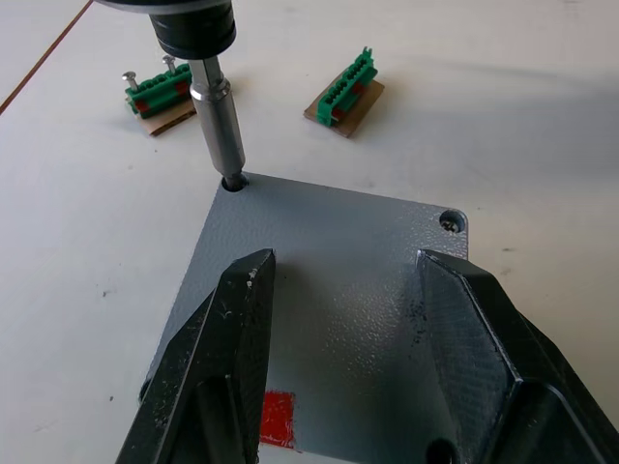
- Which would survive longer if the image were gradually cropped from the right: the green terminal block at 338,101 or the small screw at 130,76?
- The small screw
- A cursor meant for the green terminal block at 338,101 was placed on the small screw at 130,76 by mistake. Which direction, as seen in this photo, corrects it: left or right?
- Right
